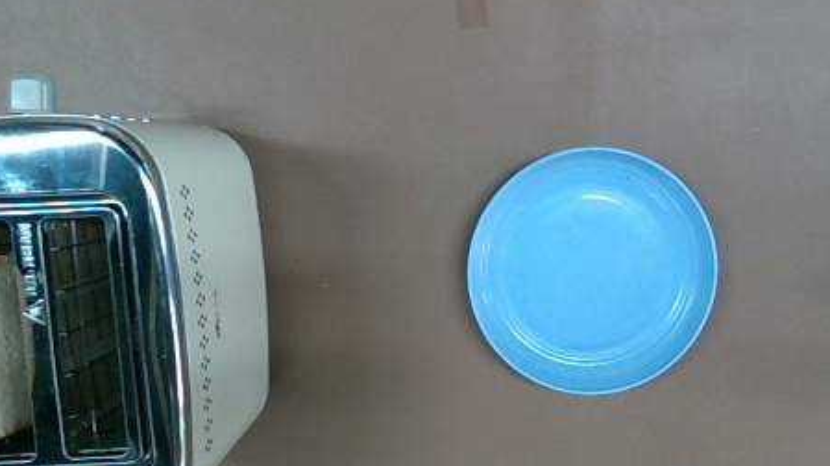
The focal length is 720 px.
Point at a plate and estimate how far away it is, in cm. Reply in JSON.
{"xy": [594, 261], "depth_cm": 58.0}
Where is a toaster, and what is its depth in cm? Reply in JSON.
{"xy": [126, 215], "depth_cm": 39.4}
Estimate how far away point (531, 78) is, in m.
0.57
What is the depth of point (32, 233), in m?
0.39
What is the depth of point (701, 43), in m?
0.57
